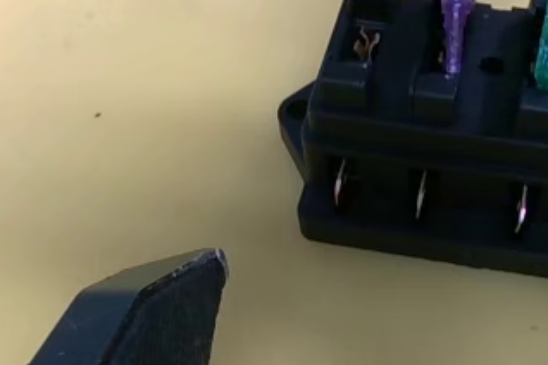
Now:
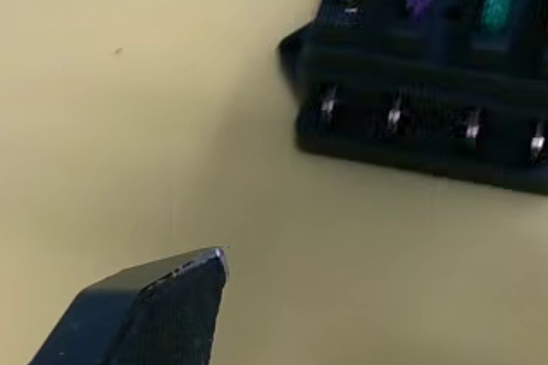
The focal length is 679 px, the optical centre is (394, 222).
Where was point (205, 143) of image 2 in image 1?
[192, 230]
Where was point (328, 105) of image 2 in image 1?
[337, 184]
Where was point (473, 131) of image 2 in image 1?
[521, 213]
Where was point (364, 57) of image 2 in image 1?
[382, 125]
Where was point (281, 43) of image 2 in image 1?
[282, 107]
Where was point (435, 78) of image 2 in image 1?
[472, 148]
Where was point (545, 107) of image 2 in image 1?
out of view
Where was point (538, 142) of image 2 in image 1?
out of view
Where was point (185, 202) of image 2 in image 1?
hidden
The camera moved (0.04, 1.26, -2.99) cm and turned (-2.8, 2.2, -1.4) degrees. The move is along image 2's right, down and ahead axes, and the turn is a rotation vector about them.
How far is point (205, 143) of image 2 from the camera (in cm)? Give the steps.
Match in image 1: (192, 230)
Lens distortion: small
With the camera's turn undone = (192, 230) rotated by (2.8, -2.2, 1.4) degrees = (163, 191)
Parallax in y = 191 - 143 = 48 px
Pixels from centre = 191 - 222 = -31 px
Depth = (focal length × move down - pixels from centre × move ahead) / parallax = (679 × 1.26 - (-31) × (-2.99)) / 48 = (855.54 - 92.69) / 48 = 762.85 / 48 = 15.9 cm
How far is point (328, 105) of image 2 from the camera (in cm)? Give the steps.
Match in image 1: (337, 184)
Lens distortion: small
With the camera's turn undone = (337, 184) rotated by (2.8, -2.2, 1.4) degrees = (312, 149)
Parallax in y = 149 - 105 = 44 px
Pixels from centre = 149 - 222 = -73 px
Depth = (focal length × move down - pixels from centre × move ahead) / parallax = (679 × 1.26 - (-73) × (-2.99)) / 44 = (855.54 - 218.27) / 44 = 637.27 / 44 = 14.5 cm
